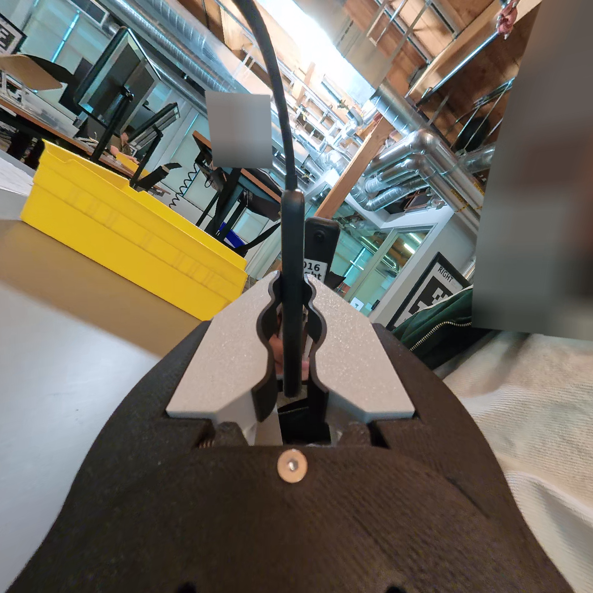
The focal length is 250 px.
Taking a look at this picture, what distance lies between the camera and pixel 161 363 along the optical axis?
0.253 feet

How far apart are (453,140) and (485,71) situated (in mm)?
701

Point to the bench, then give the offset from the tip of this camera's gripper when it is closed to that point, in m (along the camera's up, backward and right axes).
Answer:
(64, 369), offset (-0.064, -0.017, -0.159)

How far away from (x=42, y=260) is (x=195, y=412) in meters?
0.323

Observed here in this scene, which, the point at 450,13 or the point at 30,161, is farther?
the point at 30,161

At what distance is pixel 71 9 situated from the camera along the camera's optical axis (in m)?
4.764

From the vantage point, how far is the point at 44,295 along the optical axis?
0.724ft

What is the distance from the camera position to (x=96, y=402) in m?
0.163

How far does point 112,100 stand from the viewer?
97.2cm

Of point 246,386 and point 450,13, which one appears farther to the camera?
point 450,13

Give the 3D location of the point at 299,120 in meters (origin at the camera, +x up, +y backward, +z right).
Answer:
(3.123, -4.425, 0.052)

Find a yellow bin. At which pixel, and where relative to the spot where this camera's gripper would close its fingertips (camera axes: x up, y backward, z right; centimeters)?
[128,221], offset (8.3, -17.1, -21.9)

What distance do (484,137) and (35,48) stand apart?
7831 millimetres

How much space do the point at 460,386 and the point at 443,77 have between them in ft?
10.230

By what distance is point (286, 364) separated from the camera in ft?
0.461

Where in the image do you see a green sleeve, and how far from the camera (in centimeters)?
(433, 317), 32.4 centimeters

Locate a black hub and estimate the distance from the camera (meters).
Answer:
(292, 288), 0.126 meters

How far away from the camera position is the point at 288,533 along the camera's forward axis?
0.042 meters

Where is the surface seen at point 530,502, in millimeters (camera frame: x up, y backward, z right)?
(-145, -175, 165)

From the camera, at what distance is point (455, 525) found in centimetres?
4.3

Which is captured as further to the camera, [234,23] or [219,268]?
[234,23]
